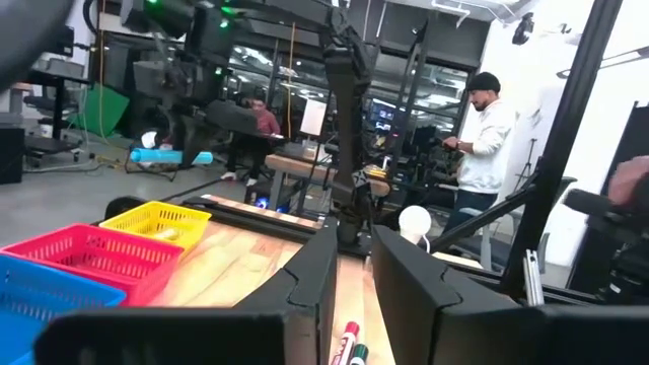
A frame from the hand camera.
how do i move the hand so it points straight at the blue bin near (x=44, y=292), left/right and up/down
1) right 29.7 cm, then down 15.9 cm 2) left 29.7 cm, then up 15.9 cm 3) left 29.7 cm, then down 15.9 cm 4) right 29.7 cm, then up 15.9 cm
3) left 29.7 cm, then down 15.9 cm

find the forward offset of the blue bin near (x=44, y=292) from the fingertips along the gripper's pointing direction
1) 36.8 cm 2) 17.5 cm
2) 17.5 cm

